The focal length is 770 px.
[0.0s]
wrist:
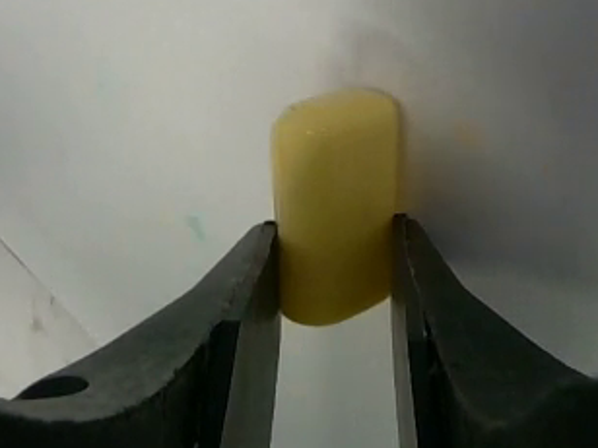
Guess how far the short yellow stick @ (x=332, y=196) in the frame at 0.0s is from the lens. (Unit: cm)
Somewhere near 13.4 cm.
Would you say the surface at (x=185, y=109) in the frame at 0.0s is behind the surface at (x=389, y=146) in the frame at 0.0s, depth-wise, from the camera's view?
yes
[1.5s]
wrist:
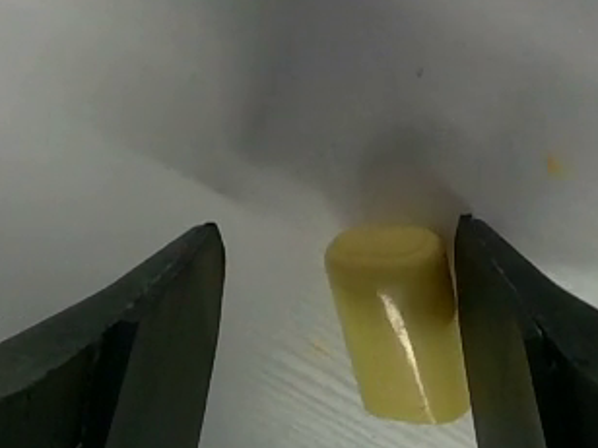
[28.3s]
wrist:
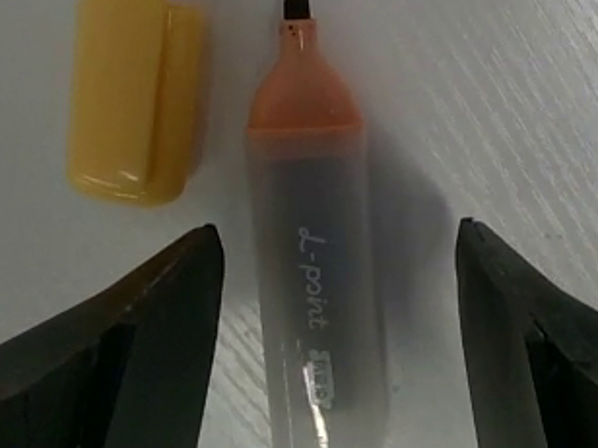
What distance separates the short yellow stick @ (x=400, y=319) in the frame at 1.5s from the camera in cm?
Roughly 14.8 cm.
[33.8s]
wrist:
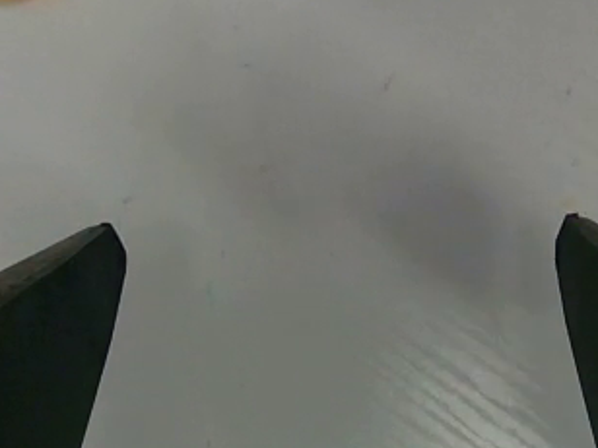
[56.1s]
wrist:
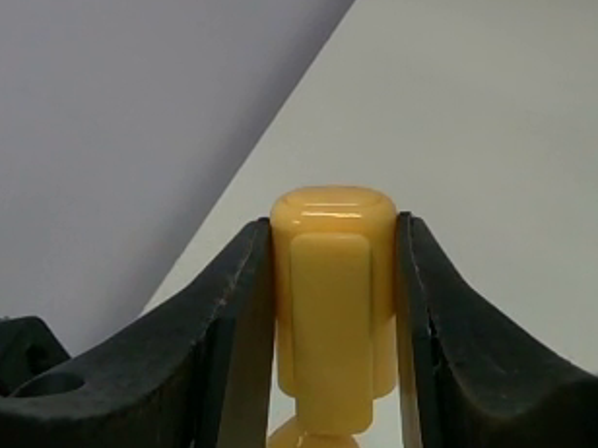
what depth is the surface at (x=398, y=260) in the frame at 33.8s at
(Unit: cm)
It's 19.5 cm away.
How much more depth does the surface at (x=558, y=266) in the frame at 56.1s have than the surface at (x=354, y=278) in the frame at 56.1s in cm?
Around 31.2 cm deeper.
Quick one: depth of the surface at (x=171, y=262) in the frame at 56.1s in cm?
The surface at (x=171, y=262) in the frame at 56.1s sits about 67.6 cm away.
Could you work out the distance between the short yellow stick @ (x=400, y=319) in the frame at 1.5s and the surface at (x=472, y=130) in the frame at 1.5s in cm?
It comes to 3.8 cm.
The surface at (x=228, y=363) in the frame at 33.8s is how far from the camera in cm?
Approximately 21.7 cm.
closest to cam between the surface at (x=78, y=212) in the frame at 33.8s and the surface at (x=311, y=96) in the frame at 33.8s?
Going with the surface at (x=311, y=96) in the frame at 33.8s.
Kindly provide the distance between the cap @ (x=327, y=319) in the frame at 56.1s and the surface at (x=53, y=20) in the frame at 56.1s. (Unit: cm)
Straight line: 46.1 cm.
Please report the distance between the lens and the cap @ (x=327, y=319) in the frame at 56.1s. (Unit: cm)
It's roughly 14.1 cm from the lens.
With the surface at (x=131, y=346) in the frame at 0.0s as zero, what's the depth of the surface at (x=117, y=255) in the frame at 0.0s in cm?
Roughly 13.4 cm farther from the camera.
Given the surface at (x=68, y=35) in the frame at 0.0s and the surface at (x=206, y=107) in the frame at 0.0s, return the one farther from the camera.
I'd go with the surface at (x=68, y=35) in the frame at 0.0s.
